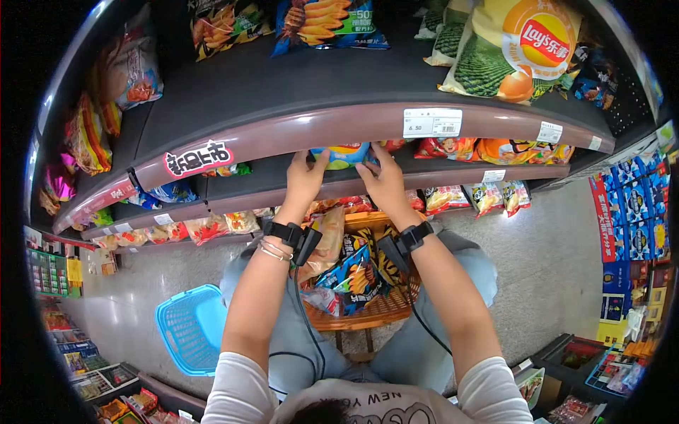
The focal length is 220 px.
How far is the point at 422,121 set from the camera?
0.763ft

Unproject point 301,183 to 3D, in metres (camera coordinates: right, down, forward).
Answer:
(-0.084, -0.045, 0.333)

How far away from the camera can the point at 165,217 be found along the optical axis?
1.488 feet

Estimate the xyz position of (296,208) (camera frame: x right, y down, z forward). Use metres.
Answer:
(-0.089, -0.005, 0.329)

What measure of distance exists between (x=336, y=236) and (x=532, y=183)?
0.84m

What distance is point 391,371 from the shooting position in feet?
1.25

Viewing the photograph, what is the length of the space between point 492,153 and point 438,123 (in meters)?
0.28

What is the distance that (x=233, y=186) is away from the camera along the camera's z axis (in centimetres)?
47.3

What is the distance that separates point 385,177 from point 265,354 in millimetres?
338

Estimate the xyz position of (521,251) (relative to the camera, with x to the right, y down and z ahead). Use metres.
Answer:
(0.822, 0.192, 0.831)

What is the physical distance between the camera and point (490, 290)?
337mm

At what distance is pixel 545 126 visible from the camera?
23.4cm

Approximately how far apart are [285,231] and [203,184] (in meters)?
0.32

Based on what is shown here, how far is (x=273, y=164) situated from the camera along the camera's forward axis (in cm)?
47.5

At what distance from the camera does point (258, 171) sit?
1.550 feet

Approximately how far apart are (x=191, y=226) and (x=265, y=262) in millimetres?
566

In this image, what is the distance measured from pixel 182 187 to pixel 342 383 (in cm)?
54.9

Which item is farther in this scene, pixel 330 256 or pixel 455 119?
pixel 330 256

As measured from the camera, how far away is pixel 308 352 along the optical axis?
35.7 centimetres
